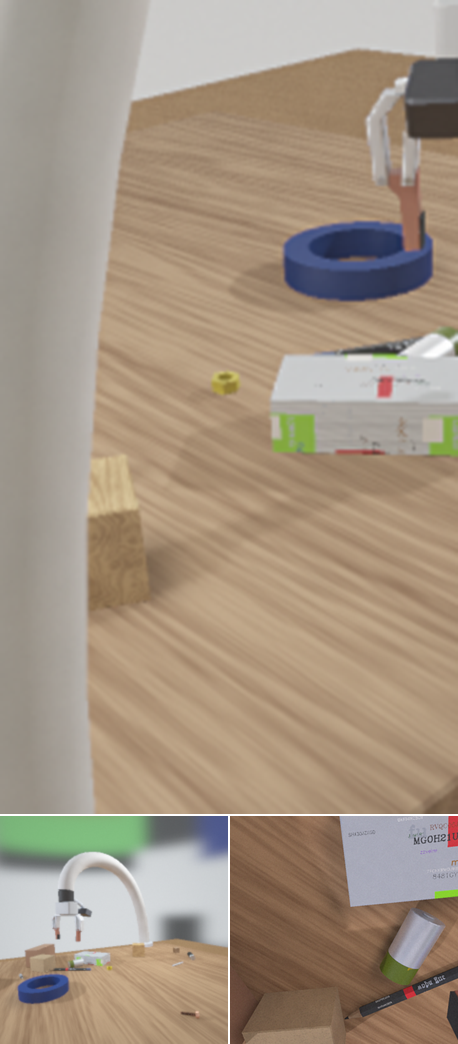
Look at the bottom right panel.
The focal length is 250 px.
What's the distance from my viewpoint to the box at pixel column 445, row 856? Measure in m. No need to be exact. About 0.14 meters from the camera.
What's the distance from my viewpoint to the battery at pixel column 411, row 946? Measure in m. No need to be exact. About 0.17 meters from the camera.
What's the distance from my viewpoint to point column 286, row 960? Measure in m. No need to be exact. About 0.21 meters from the camera.
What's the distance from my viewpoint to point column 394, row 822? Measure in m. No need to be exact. About 0.13 meters from the camera.
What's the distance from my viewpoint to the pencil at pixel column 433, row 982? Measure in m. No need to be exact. About 0.20 meters from the camera.
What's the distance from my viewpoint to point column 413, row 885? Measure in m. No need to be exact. About 0.14 meters from the camera.
